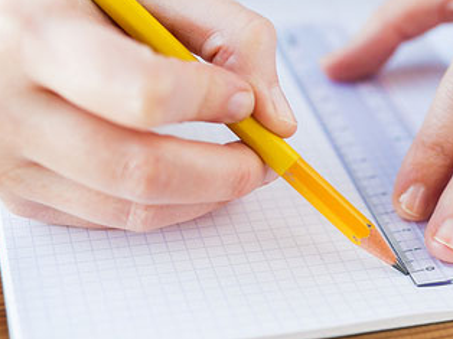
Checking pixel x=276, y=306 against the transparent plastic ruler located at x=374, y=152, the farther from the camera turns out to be the transparent plastic ruler located at x=374, y=152.
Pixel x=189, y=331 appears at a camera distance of 29.4 cm.
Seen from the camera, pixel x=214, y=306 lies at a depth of 30.2 cm.
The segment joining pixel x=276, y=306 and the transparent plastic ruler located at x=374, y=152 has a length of 7.7 cm.
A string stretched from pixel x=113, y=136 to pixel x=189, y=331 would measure 4.6 cm.
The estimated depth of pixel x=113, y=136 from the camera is 28.6 cm.
